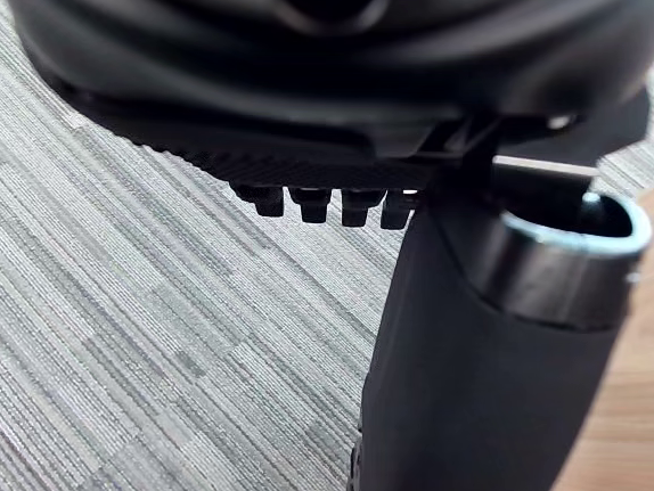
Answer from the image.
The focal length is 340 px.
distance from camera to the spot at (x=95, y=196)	22 inches
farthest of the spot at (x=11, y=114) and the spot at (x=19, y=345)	the spot at (x=11, y=114)
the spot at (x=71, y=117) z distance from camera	25 inches
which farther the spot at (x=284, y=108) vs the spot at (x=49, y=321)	the spot at (x=49, y=321)
